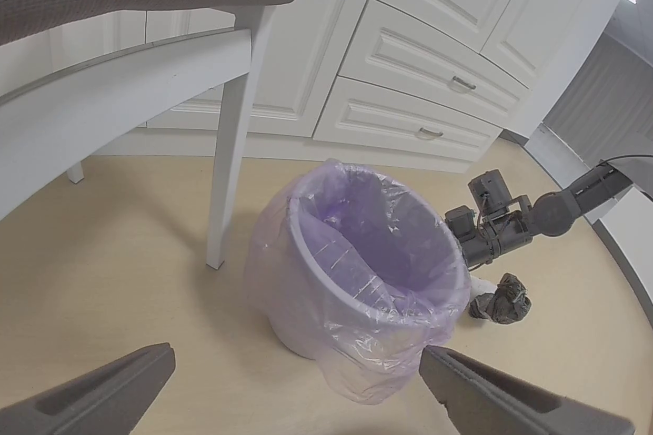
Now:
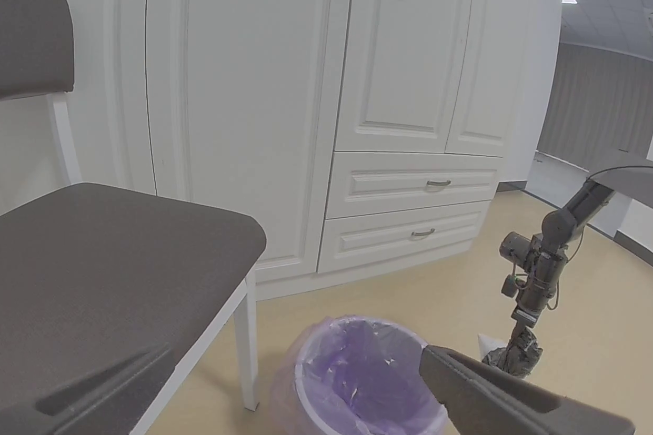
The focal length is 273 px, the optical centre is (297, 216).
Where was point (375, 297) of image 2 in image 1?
hidden
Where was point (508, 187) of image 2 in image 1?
[510, 137]
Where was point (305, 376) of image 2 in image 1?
[302, 214]
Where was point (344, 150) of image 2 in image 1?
[382, 0]
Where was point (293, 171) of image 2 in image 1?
[319, 2]
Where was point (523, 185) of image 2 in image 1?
[524, 142]
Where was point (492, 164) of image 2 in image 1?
[517, 91]
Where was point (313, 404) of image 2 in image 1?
[309, 247]
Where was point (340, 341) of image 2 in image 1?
[341, 191]
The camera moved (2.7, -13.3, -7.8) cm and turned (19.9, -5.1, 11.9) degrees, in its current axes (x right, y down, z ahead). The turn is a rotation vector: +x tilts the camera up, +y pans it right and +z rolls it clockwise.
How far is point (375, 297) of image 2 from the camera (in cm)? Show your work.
Match in image 1: hidden, so can't triangulate
Depth ≈ 82.9 cm
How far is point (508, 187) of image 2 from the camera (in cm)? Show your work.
Match in image 1: (510, 137)
Lens distortion: too large to triangulate
Depth ≈ 201.9 cm
